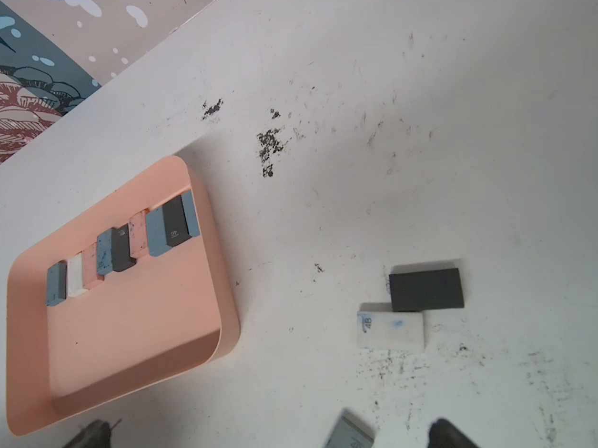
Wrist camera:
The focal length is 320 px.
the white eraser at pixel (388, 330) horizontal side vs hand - right
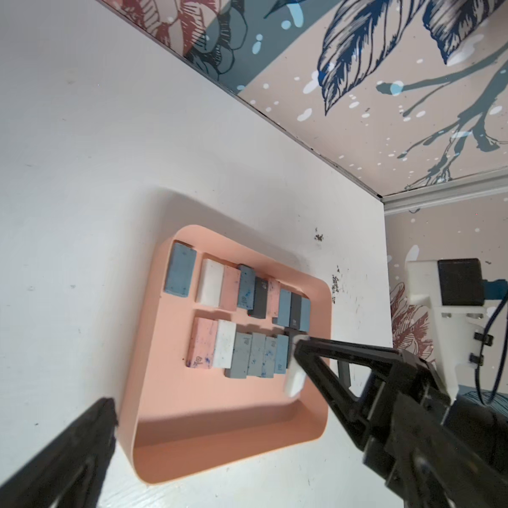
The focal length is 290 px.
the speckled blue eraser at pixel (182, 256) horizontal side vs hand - left
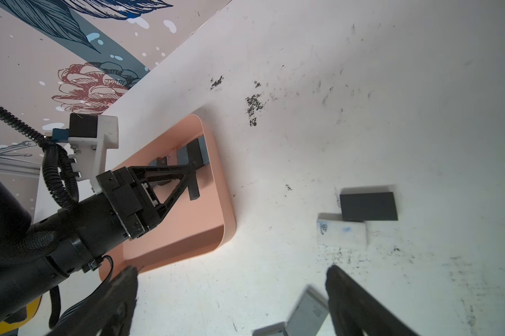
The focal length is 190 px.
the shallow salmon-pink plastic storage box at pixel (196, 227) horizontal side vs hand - left
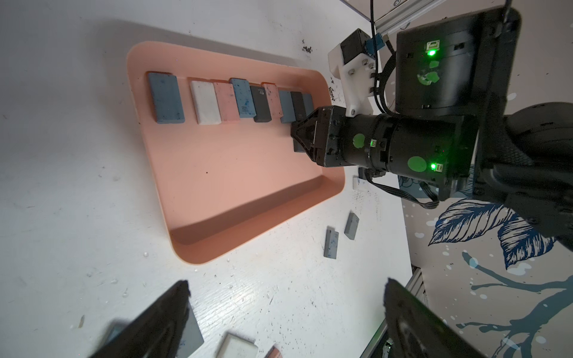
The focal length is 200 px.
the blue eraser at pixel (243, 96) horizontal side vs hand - left
